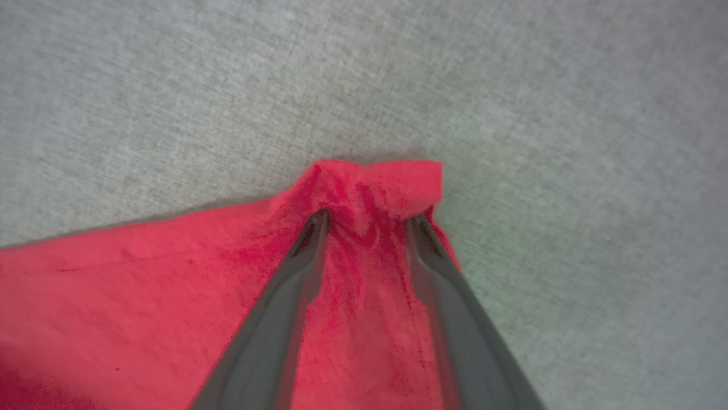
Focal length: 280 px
camera-nearest of pixel (229,93) and pixel (183,336):
Pixel (229,93).
farther from viewpoint pixel (193,329) vs pixel (400,14):
Pixel (193,329).
estimated 3D distance, pixel (112,303) to pixel (471,262):
13.3 cm.
distance between pixel (193,329) and pixel (229,93):
8.9 cm.
